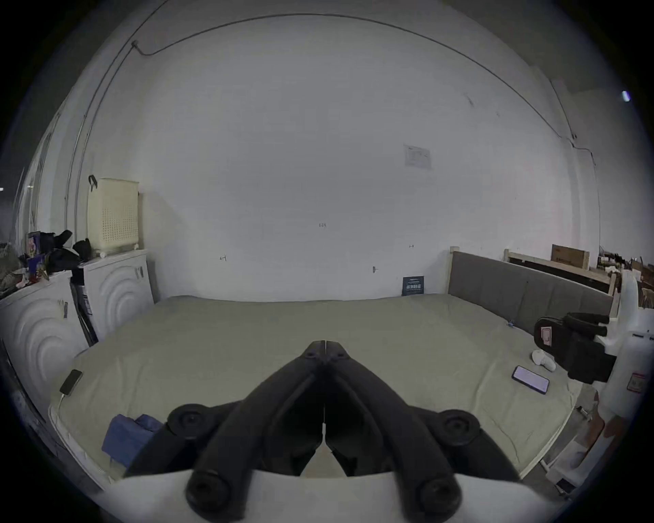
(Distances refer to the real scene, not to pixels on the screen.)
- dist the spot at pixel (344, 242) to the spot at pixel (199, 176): 106 centimeters
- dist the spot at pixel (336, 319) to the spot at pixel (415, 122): 145 centimeters
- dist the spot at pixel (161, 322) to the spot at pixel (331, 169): 129 centimeters
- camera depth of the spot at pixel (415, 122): 108 centimeters
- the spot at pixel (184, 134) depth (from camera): 94 centimeters
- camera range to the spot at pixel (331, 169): 111 centimeters
